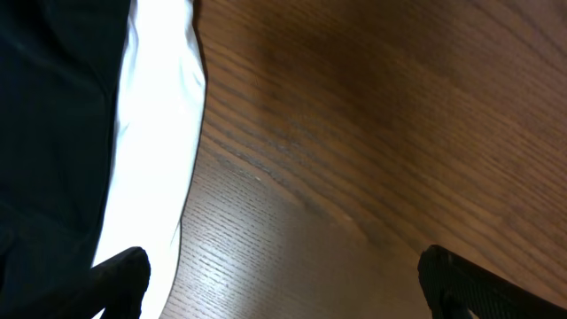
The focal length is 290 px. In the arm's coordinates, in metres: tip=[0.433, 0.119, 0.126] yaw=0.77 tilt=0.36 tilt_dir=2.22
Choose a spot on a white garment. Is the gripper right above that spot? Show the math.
White garment: at (162, 78)
Where the gripper would land: (276, 185)
Offset right in the picture: about -0.084 m
Offset up in the picture: about 0.081 m
Picture right, in the arm's axes = (cos(yaw), sin(yaw)) = (cos(0.77), sin(0.77)) = (0.718, 0.696)
Picture up, in the arm's axes = (-sin(yaw), cos(yaw)) = (-0.696, 0.718)
Move = offset right * picture right + offset up * picture up = -0.084 * (0.718, 0.696) + 0.081 * (-0.696, 0.718) = (-0.117, 0.000) m
Target = tip + move = (0.433, 0.119) + (-0.117, 0.000) = (0.316, 0.119) m
Length of the move = sqrt((-0.117)^2 + 0.000^2) = 0.117 m
Lined up (within 0.02 m)? 0.117 >= 0.02, so no
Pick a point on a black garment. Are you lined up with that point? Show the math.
Black garment: at (62, 35)
Where the gripper would land: (276, 185)
Offset right in the picture: about -0.147 m
Offset up in the picture: about 0.107 m
Picture right, in the arm's axes = (cos(yaw), sin(yaw)) = (cos(0.77), sin(0.77)) = (0.718, 0.696)
Picture up, in the arm's axes = (-sin(yaw), cos(yaw)) = (-0.696, 0.718)
Move = offset right * picture right + offset up * picture up = -0.147 * (0.718, 0.696) + 0.107 * (-0.696, 0.718) = (-0.180, -0.025) m
Target = tip + move = (0.433, 0.119) + (-0.180, -0.025) = (0.253, 0.094) m
Length of the move = sqrt((-0.180)^2 + (-0.025)^2) = 0.182 m
Lined up (within 0.02 m)? 0.182 >= 0.02, so no
